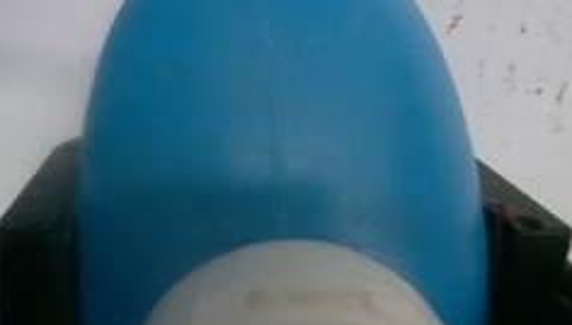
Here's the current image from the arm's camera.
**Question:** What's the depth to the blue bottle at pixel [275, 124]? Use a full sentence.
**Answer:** From the viewpoint of this photo, the blue bottle at pixel [275, 124] is 2.9 inches away.

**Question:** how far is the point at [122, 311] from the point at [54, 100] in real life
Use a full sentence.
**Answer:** The direct distance between the point at [54, 100] and the point at [122, 311] works out to 6.6 inches.

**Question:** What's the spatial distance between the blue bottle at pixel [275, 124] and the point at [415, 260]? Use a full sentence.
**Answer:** The blue bottle at pixel [275, 124] and the point at [415, 260] are 1.0 inches apart.

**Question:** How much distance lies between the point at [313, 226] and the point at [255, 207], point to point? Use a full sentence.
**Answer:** Taking depth into account, the point at [313, 226] and the point at [255, 207] are 0.3 inches apart.

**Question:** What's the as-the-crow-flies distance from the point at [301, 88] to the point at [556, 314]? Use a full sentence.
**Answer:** distance from the point at [301, 88] to the point at [556, 314] is roughly 1.9 inches

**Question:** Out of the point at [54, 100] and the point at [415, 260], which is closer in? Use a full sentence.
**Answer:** From the camera's viewpoint, the closer of the point at [54, 100] and the point at [415, 260] is the point at [415, 260].

